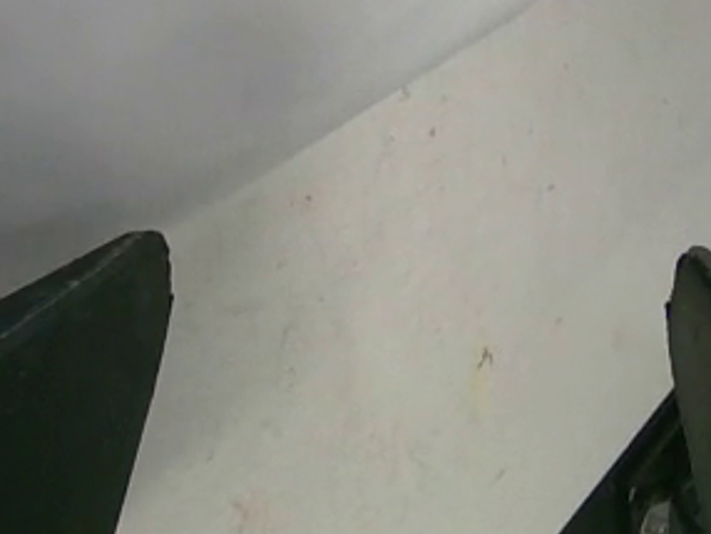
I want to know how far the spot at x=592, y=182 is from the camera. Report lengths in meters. 0.352 metres.
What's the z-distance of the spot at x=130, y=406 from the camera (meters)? 0.140 metres.
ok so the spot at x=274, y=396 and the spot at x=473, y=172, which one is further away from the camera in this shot The spot at x=473, y=172.
